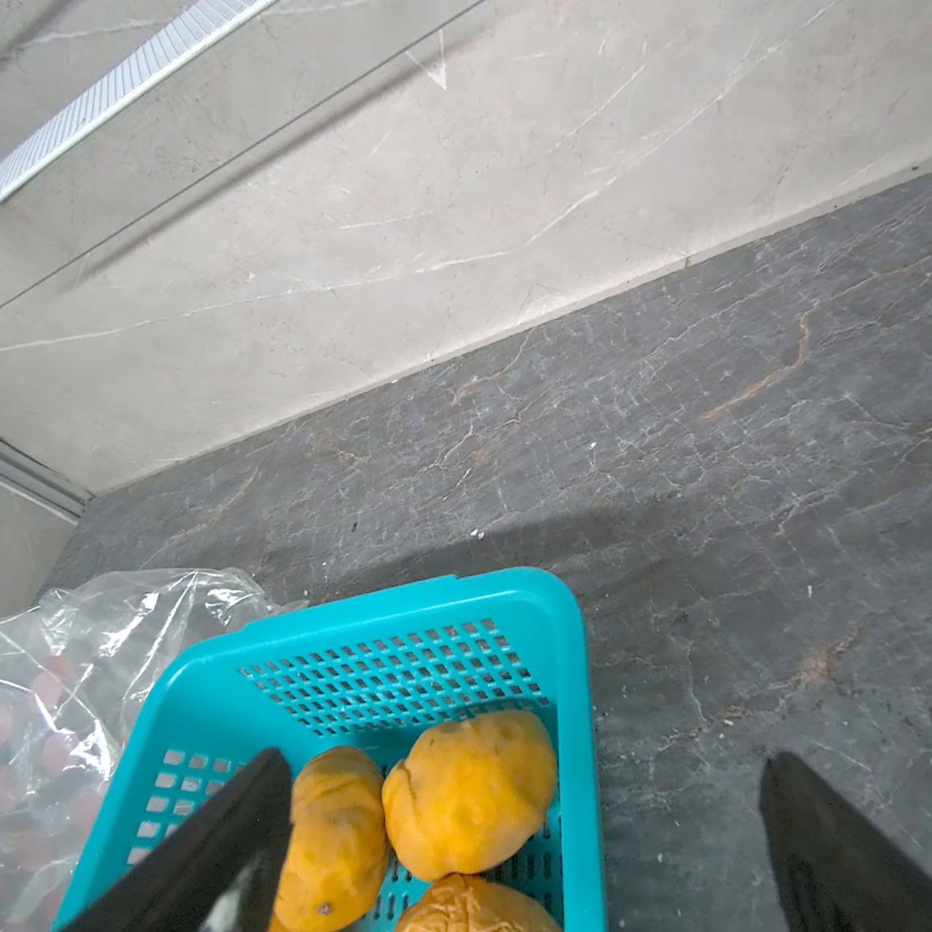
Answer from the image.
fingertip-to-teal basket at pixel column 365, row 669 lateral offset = 9.4 cm to the left
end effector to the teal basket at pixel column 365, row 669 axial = 14.9 cm
